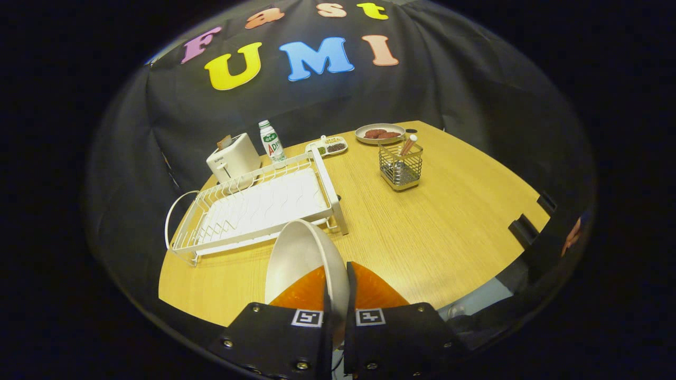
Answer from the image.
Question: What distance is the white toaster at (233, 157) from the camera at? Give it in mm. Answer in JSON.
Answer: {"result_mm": 416}

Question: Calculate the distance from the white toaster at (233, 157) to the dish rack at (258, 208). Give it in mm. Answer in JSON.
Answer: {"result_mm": 194}

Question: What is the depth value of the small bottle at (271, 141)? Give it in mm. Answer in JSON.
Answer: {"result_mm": 479}

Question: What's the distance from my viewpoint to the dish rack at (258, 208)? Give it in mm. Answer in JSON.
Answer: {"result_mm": 397}

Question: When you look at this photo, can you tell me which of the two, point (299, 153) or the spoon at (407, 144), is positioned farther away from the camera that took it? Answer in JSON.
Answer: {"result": "point (299, 153)"}

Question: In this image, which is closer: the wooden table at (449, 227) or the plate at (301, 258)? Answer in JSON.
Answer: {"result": "plate"}

